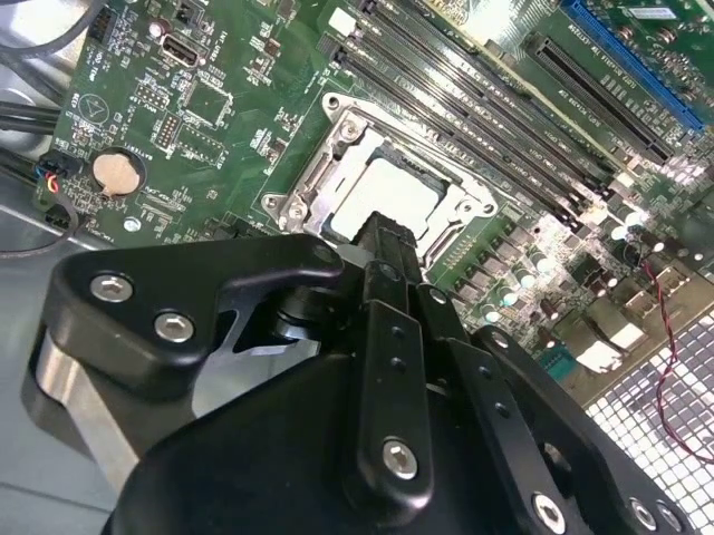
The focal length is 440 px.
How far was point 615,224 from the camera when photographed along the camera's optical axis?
0.762 ft

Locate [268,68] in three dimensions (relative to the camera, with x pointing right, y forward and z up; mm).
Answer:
(-37, 187, 83)

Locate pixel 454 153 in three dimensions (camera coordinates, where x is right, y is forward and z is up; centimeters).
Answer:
(4.7, 21.1, 5.3)

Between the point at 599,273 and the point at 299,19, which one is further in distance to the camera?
the point at 599,273

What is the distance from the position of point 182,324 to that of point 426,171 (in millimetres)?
162

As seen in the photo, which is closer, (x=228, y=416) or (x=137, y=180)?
(x=228, y=416)

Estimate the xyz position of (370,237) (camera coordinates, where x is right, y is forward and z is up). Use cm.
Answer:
(0.5, 15.4, 0.9)

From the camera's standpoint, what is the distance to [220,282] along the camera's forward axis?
87mm

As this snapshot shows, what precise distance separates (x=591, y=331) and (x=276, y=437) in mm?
235

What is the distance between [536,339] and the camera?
278mm

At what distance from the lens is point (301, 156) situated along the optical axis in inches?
8.19

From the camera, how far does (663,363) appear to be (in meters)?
0.26

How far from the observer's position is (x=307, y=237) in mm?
118

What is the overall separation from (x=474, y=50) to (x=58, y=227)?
208 millimetres

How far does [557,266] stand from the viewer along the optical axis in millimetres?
251

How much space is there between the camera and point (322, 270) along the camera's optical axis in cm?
10.9

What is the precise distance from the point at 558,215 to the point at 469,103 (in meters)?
0.07

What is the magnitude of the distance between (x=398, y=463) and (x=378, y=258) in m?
0.08

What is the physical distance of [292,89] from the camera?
192 mm

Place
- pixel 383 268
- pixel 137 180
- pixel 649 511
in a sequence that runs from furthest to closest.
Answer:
pixel 137 180 → pixel 383 268 → pixel 649 511

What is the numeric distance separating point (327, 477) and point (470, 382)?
0.126ft

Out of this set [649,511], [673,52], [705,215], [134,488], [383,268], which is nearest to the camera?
[134,488]

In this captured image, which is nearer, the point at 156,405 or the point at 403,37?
the point at 156,405
